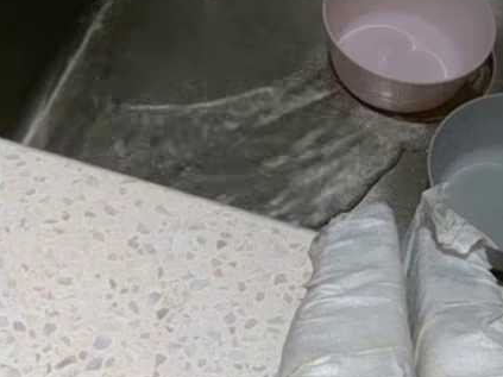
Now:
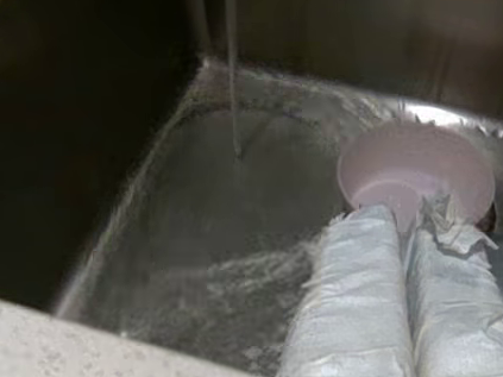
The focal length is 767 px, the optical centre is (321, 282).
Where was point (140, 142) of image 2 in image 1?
out of view
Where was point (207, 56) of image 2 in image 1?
out of view
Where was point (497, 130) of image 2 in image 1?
out of view
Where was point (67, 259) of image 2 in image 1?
[20, 102]
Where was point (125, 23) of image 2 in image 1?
out of view
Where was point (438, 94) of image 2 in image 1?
out of view
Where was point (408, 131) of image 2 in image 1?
out of view
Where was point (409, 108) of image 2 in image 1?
out of view
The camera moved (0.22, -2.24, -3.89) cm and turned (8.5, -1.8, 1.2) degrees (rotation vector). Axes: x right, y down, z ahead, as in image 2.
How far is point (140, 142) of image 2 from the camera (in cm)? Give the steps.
Same point in image 1: out of view, so can't triangulate
Estimated depth: about 63.1 cm
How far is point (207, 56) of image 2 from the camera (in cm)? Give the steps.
Same point in image 1: out of view, so can't triangulate
Estimated depth: about 69.1 cm
